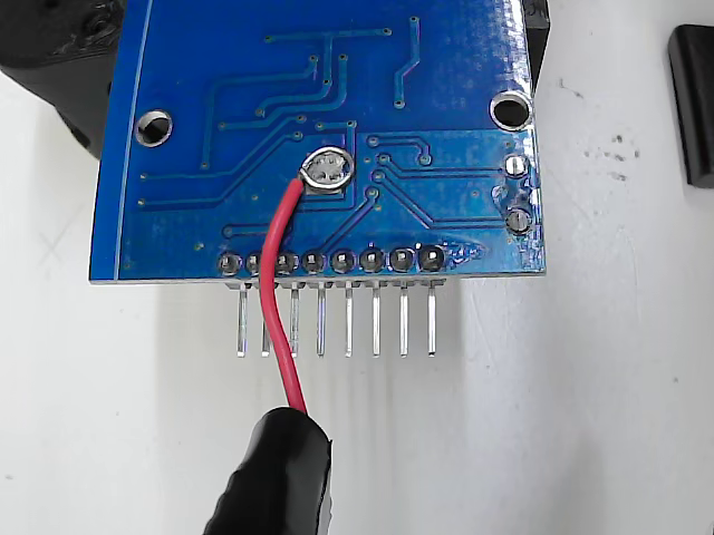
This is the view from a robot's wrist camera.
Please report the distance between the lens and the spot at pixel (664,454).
19.5 cm
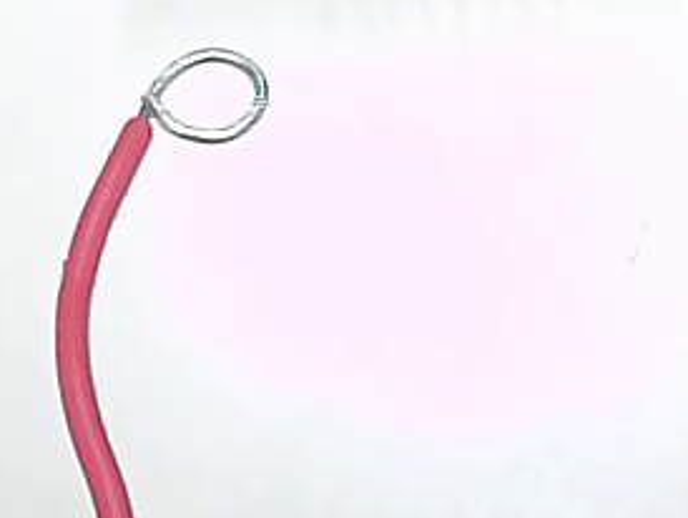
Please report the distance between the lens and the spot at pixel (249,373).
25.2 cm
